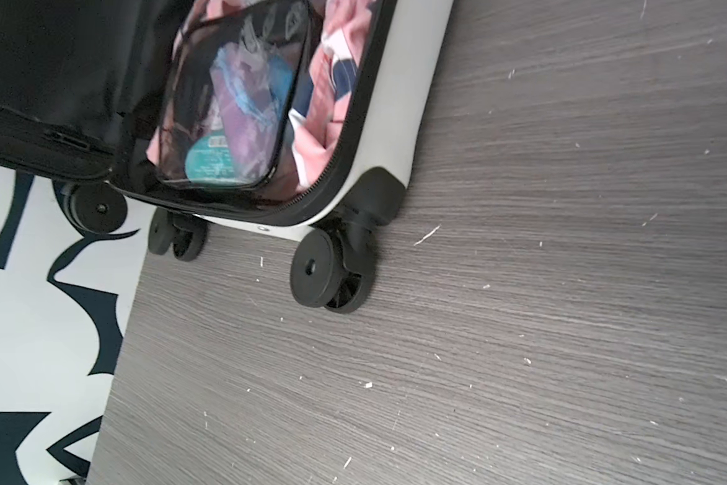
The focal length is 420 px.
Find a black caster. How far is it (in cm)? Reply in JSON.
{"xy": [332, 271], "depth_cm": 30.2}
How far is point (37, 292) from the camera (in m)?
0.54
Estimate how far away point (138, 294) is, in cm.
55.8
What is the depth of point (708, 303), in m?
0.21
